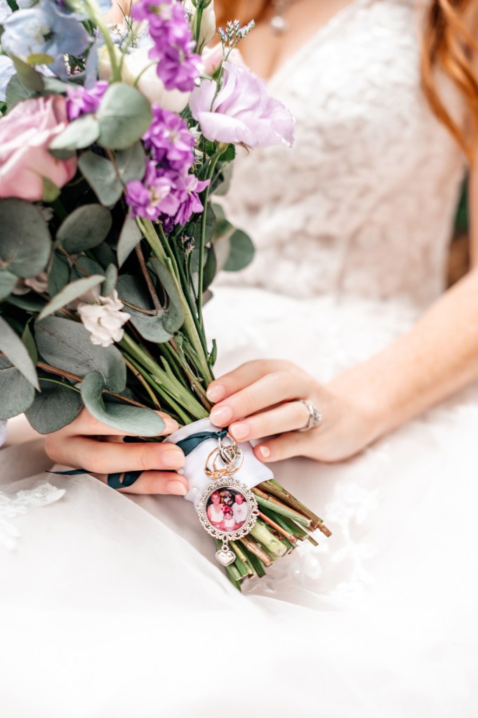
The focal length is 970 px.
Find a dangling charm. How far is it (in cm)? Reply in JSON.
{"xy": [226, 500], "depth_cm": 60.9}
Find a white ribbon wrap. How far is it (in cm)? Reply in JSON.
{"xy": [201, 456], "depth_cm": 61.8}
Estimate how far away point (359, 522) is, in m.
0.697
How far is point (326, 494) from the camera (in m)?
0.721
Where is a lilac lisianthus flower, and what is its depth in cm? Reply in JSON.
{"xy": [241, 111], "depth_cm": 56.6}
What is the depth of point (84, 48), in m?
0.531
